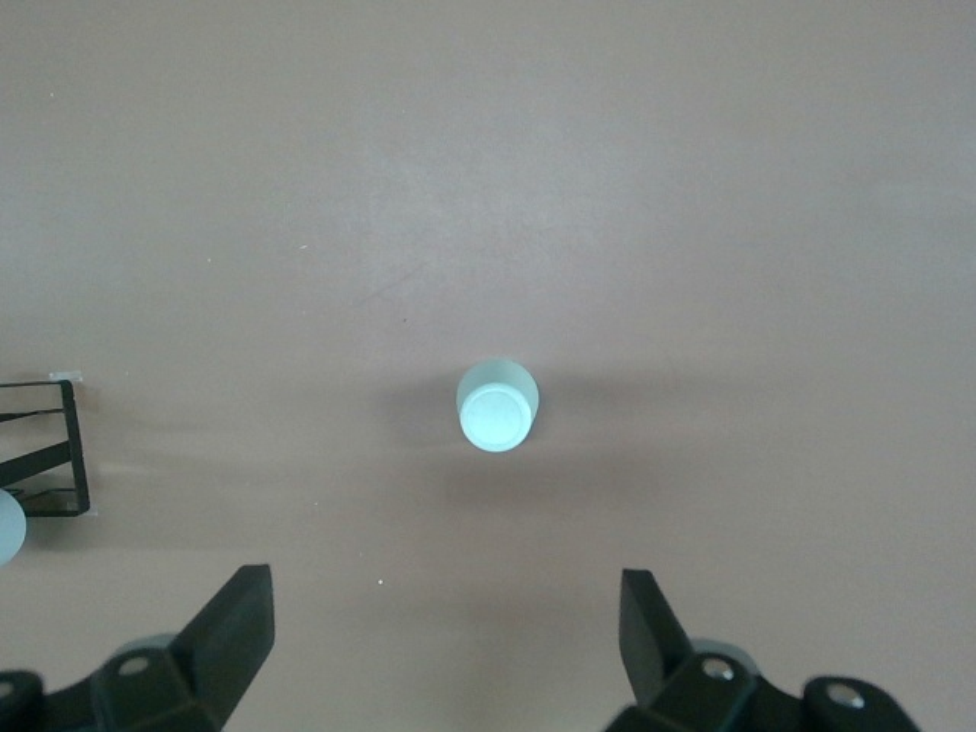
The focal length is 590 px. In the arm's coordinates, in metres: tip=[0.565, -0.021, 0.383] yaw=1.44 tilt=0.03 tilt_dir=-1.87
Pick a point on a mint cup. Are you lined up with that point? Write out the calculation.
Mint cup: at (499, 403)
Where the gripper would land: (485, 405)
Error right in the image ~ 0.011 m
Error up in the image ~ 0.001 m
Image right, in the arm's axes = (cos(yaw), sin(yaw)) = (cos(1.44), sin(1.44)) = (0.130, 0.991)
Image up, in the arm's axes = (-sin(yaw), cos(yaw)) = (-0.991, 0.130)
Move = error right * image right + error up * image up = 0.011 * (0.130, 0.991) + 0.001 * (-0.991, 0.130) = (0.000, 0.011) m
Goal = tip + move = (0.565, -0.021) + (0.000, 0.011) = (0.565, -0.010) m
Distance to move = sqrt(0.000**2 + 0.011**2) = 0.011 m
Lined up (within 0.02 m)? 0.011 < 0.02, so yes
